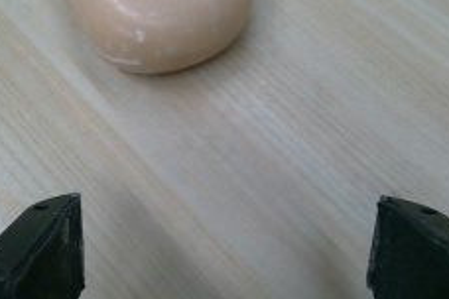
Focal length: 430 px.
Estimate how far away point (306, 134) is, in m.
0.129
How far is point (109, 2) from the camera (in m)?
0.116
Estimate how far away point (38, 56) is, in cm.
14.1
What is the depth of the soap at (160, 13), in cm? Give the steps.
True span ≈ 5.1 cm
Edges: (71, 13), (249, 13)
Apparent span = 249 − 71 = 178 px
Distance = focal length × true span / apparent span = 430 × 5.1 / 178 = 12.3 cm
